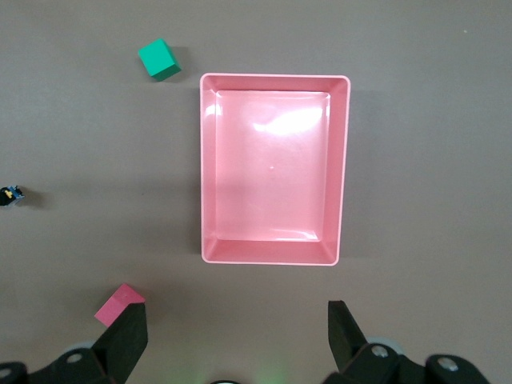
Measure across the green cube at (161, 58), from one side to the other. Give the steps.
Actual size ≈ 5.2 cm
Edges: (146, 67), (172, 53)
Apparent size = √((172 - 146)² + (67 - 53)²) = 30 px
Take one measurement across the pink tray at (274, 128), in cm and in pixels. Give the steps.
Actual size ≈ 24.4 cm
Edges: (201, 168), (343, 171)
Apparent size = √((343 - 201)² + (171 - 168)²) = 142 px
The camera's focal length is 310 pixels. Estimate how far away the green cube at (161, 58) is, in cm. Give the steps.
Distance from the camera = focal length · actual size / apparent size = 310 · 5.2 / 30 = 53.7 cm
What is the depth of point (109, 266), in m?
0.66
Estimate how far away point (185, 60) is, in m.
0.58
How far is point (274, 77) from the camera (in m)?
0.49
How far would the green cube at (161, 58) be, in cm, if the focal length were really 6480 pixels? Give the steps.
Distance from the camera = focal length · actual size / apparent size = 6480 · 5.2 / 30 = 1123.2 cm
